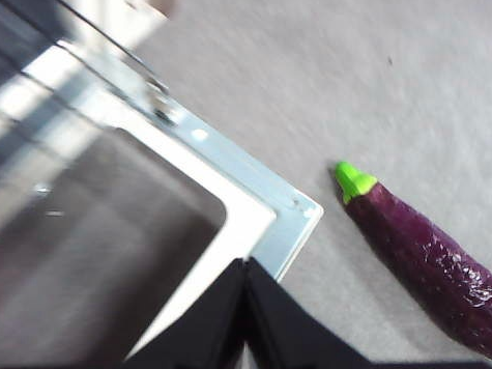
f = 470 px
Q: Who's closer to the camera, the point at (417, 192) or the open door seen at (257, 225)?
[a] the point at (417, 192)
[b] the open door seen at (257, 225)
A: b
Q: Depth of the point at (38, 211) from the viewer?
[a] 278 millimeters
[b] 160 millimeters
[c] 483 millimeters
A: a
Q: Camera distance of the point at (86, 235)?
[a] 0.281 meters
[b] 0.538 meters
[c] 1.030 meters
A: a
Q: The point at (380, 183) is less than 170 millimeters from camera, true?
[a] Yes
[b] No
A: b
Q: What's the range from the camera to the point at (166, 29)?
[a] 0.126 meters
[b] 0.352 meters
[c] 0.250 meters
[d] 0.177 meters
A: b
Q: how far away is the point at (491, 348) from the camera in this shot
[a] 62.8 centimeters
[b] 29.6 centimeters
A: b
